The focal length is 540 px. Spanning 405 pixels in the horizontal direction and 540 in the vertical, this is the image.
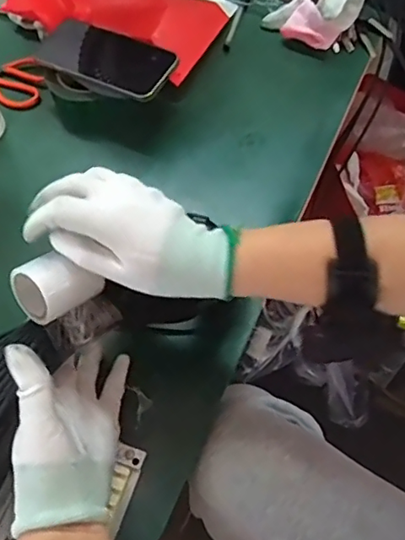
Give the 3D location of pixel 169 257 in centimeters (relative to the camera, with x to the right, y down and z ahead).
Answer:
(-2.3, -0.9, 37.4)

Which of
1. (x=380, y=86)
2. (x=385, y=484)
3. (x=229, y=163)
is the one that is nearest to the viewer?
(x=385, y=484)

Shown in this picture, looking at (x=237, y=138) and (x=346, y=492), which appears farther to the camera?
(x=237, y=138)

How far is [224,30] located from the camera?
2.232 ft

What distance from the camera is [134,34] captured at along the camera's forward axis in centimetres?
63.3

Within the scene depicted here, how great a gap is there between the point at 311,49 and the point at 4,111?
38.3 centimetres

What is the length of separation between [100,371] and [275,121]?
0.35 m

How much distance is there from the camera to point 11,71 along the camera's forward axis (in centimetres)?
67.9

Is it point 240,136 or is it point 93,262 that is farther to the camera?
point 240,136

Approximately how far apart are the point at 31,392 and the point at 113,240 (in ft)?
0.38

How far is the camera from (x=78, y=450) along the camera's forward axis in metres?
0.38

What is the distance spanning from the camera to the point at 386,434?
1113 mm

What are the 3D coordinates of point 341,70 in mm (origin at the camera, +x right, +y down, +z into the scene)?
(170, -245, 641)

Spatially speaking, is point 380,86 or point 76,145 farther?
point 380,86

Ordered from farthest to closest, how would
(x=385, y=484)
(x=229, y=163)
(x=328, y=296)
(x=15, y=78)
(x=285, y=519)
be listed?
1. (x=15, y=78)
2. (x=229, y=163)
3. (x=385, y=484)
4. (x=285, y=519)
5. (x=328, y=296)

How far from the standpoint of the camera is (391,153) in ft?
2.68

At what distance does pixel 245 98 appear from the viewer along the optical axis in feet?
2.13

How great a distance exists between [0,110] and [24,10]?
0.399 feet

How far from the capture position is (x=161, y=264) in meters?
0.37

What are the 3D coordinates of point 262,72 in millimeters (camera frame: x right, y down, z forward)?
(76, -249, 663)

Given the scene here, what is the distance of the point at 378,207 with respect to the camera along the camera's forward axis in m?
0.80

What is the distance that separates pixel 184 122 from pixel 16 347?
36.4 centimetres
